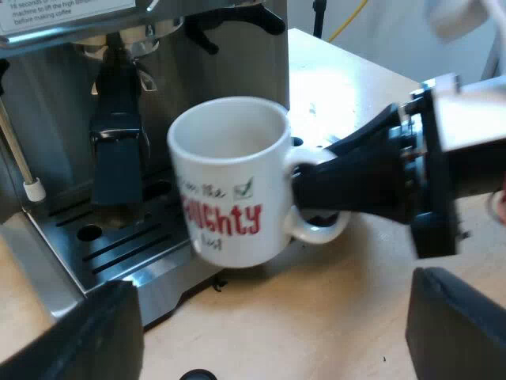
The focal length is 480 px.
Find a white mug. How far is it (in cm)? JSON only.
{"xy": [229, 182], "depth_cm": 29.0}
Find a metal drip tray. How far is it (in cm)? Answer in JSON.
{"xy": [103, 237], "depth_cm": 37.1}
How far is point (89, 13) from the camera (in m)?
0.239
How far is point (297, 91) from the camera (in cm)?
69.5
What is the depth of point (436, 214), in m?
0.225
